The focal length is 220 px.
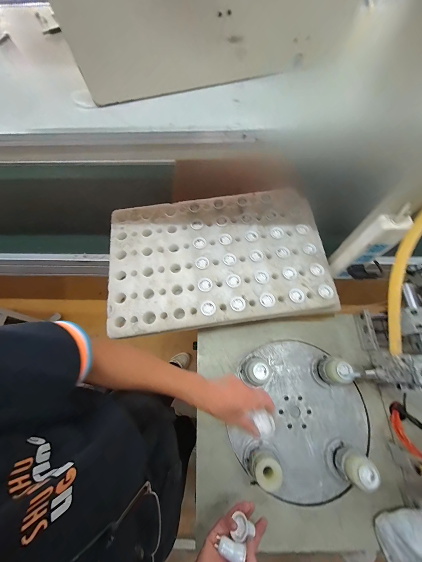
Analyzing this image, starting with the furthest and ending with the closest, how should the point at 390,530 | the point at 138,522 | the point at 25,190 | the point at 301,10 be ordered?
the point at 25,190, the point at 390,530, the point at 301,10, the point at 138,522

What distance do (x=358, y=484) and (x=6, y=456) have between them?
0.579 metres

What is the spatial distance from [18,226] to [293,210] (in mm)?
1031

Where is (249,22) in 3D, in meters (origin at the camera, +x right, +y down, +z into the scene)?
(0.051, -0.342, 0.292)

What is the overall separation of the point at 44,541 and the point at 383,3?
0.960 meters

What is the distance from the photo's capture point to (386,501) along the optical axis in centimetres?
47.4

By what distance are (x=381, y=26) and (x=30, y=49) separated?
0.755 metres

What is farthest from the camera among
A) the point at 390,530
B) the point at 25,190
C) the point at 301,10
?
the point at 25,190

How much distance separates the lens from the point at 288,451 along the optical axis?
1.703 feet

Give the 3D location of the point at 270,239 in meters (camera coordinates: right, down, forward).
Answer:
(0.161, -0.112, 0.596)

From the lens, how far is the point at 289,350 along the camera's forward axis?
2.002 ft

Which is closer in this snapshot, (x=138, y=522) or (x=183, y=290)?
(x=138, y=522)

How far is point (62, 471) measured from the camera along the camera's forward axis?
17.4 cm

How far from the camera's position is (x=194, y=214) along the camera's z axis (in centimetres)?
63.6

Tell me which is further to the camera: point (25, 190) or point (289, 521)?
point (25, 190)

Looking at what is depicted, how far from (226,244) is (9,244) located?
71.7 cm

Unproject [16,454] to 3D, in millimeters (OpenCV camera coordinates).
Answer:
(-144, 129, 164)

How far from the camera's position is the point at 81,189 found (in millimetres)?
833

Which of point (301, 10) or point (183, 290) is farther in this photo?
point (183, 290)

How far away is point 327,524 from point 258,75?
86.7 centimetres

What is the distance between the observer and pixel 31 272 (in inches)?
30.87

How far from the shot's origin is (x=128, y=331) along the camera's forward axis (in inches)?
20.15

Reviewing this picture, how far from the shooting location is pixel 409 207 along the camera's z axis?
388mm
